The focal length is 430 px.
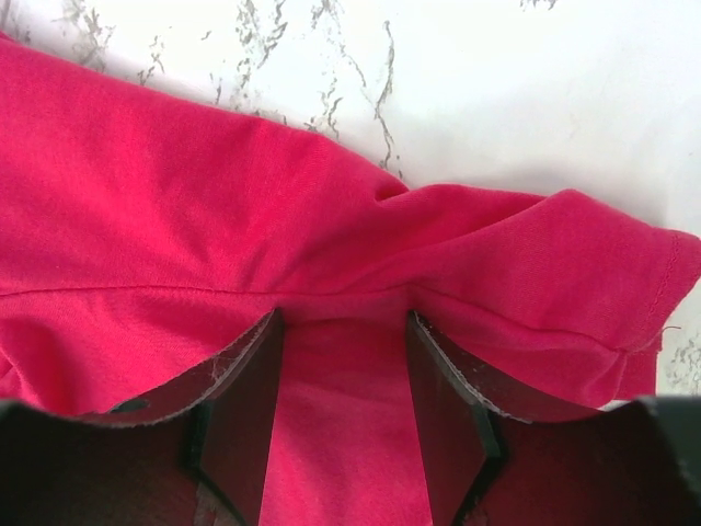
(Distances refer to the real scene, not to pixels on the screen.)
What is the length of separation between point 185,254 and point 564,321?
128 millimetres

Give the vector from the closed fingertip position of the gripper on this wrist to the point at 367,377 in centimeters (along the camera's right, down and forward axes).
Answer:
(0.9, 2.0, 0.3)

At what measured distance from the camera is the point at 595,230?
0.452 feet

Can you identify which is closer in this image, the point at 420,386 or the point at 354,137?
the point at 420,386

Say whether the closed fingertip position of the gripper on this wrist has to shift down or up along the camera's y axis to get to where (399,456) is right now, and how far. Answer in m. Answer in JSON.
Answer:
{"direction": "down", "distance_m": 0.052}

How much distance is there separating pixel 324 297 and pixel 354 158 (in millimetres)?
47

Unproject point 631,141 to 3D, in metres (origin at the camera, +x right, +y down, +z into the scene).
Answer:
(0.101, -0.044, 0.152)

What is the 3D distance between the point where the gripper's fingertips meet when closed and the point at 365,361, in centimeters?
1.6

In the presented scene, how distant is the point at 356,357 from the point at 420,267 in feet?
0.128

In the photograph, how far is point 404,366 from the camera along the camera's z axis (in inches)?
6.00

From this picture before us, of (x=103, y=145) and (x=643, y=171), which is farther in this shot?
(x=643, y=171)

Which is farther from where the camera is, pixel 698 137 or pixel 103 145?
pixel 698 137

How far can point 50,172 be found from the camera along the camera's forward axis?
0.436ft

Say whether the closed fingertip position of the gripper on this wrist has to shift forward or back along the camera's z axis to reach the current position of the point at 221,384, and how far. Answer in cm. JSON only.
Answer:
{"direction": "back", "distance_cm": 6.2}

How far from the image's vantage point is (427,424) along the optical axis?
0.368 feet

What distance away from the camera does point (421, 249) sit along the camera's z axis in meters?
0.141

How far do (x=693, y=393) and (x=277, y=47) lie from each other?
210mm

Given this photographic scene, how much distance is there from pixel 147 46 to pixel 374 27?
0.072 metres

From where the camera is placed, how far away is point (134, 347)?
0.477 feet

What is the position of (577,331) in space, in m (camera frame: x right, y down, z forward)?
(0.078, 0.023, 0.145)

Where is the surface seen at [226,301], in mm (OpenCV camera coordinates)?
(-41, 13, 142)

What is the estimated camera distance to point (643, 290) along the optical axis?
0.139 m

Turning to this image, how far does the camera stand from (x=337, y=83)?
0.140m

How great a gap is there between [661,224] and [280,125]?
14.4 cm

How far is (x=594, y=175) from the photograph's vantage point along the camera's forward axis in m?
0.153
